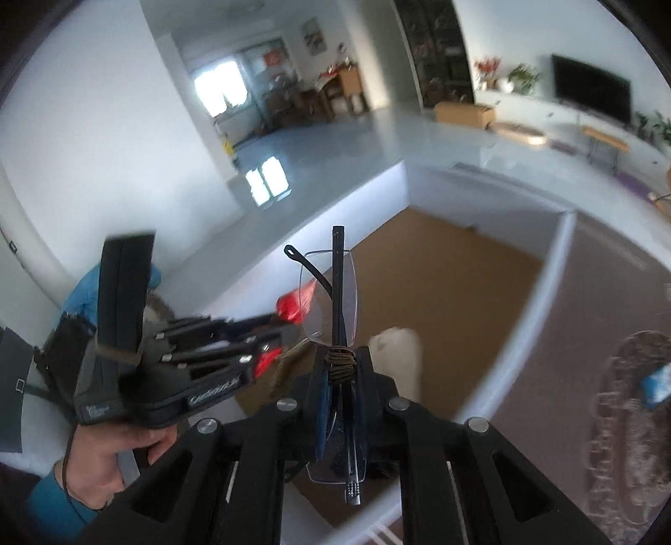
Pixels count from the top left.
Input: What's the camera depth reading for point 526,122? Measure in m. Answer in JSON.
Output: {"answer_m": 1.63}
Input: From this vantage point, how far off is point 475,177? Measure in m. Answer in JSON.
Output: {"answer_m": 0.33}
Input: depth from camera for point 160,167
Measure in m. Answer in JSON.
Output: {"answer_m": 1.02}
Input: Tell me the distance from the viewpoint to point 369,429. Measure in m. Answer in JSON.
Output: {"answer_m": 0.07}
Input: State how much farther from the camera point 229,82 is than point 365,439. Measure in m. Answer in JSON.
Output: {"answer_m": 3.02}
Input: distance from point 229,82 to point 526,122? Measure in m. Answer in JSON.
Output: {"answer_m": 4.43}
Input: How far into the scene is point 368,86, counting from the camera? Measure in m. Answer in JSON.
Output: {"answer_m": 2.93}
